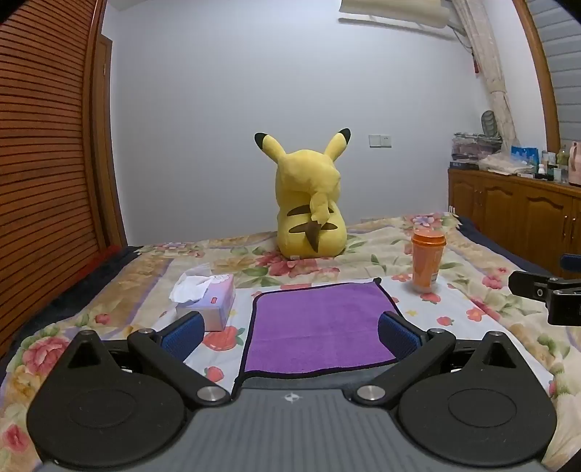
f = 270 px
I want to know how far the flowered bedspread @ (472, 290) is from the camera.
55.4cm.

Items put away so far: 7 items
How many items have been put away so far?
7 items

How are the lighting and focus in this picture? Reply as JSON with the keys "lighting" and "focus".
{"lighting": "bright and fairly even", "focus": "mostly sharp"}

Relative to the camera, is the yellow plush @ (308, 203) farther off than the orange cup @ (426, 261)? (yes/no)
Yes.

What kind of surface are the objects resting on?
A flowered cloth that looks like a bedspread

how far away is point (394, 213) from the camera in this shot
189.3cm.

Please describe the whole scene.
A yellow plush toy with black-tipped ears sits with its back to the camera on a flowered cloth, near a pale wall. In front of it are a purple mat, a tissue box with a tissue sticking out, and an orange container. Black gripper parts fill the bottom of the view, and a wooden cabinet with things on top stands at the right.

